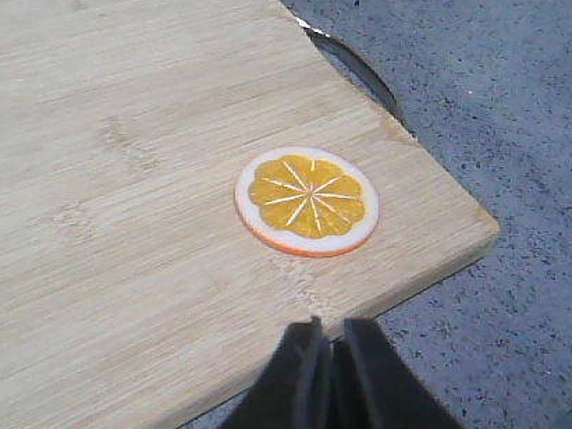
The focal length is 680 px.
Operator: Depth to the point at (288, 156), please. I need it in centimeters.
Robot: 28.9 centimeters
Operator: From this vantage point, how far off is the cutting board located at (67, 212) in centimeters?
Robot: 26.1 centimeters
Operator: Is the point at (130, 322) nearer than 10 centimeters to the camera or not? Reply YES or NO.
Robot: NO
